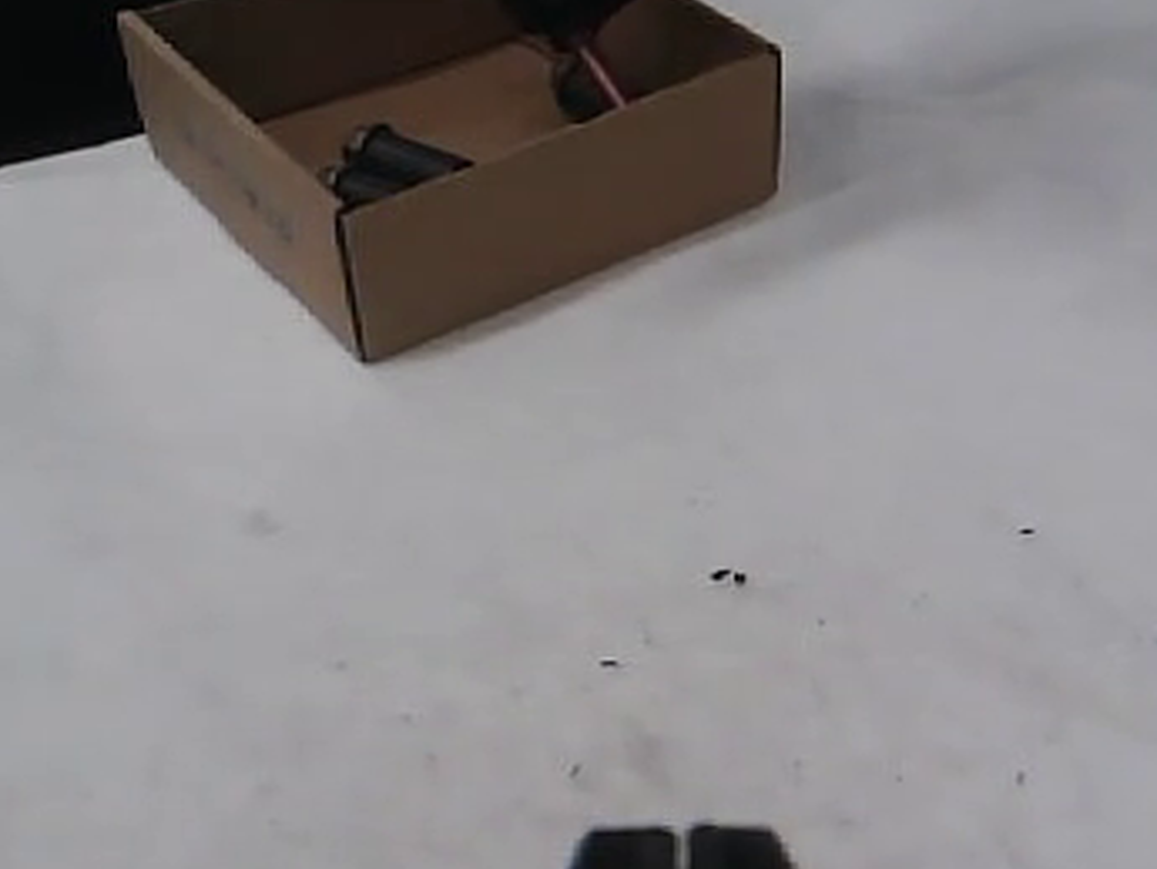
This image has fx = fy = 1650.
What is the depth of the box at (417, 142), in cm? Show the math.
True size ≈ 17.8 cm
Endpoints: (202, 200), (772, 48)
Size in the image = √((772 - 202)² + (200 - 48)²) = 590 px
Depth = focal length · true size / size in the image = 1650 · 17.8 / 590 = 49.8 cm
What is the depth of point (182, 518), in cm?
40.8
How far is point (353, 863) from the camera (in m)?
0.327
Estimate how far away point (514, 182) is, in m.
0.449
